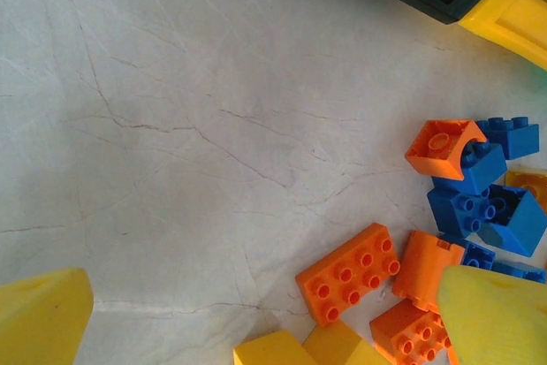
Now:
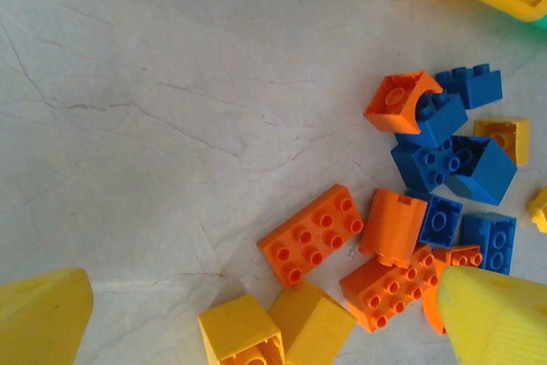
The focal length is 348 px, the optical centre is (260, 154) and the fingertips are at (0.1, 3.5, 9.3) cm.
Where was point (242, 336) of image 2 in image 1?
out of view
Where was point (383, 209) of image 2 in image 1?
[420, 252]
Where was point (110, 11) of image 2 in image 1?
[184, 38]
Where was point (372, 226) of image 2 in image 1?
[406, 268]
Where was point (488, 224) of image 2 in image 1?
[520, 273]
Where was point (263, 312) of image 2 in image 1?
[303, 350]
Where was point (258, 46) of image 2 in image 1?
[315, 82]
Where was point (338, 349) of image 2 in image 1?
out of view
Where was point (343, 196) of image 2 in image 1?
[383, 236]
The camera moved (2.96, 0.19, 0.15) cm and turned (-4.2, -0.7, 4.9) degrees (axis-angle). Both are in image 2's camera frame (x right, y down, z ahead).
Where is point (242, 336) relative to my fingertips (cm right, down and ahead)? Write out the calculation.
In image 1: out of view, so can't triangulate
Depth by eye ≈ 16.4 cm
Right of the camera = (x - centre x) · depth / focal length = (242 - 260) · 16.4 / 348 = -0.8 cm
Down from the camera = (y - centre y) · depth / focal length = (336 - 154) · 16.4 / 348 = 8.6 cm
Offset = (right, down, depth) - fingertips = (-0.8, 8.6, 16.4) - (0.1, 3.5, 9.3) = (-0.9, 5.1, 7.1) cm
Between the fingers? no
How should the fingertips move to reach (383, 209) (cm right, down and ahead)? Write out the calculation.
In image 1: (420, 252)
Lens distortion: small
Corrected for the turn = (420, 252) rotated by (4.2, 0.7, -4.9) degrees = (429, 212)
Disparity in x = 429 - 383 = 46 px
Pixels from centre = 429 - 260 = 169 px
Depth = (focal length · move right - pixels from centre · move ahead) / disparity = (348 · 2.96 - 169 · 0.15) / 46 = (1030.08 - 25.35) / 46 = 1004.73 / 46 = 21.8 cm
Right of the camera = (x - centre x) · depth / focal length = (383 - 260) · 21.8 / 348 = 7.7 cm
Down from the camera = (y - centre y) · depth / focal length = (209 - 154) · 21.8 / 348 = 3.4 cm
Offset = (right, down, depth) - fingertips = (7.7, 3.4, 21.8) - (0.1, 3.5, 9.3) = (7.6, -0.1, 12.5) cm
Between the fingers? no
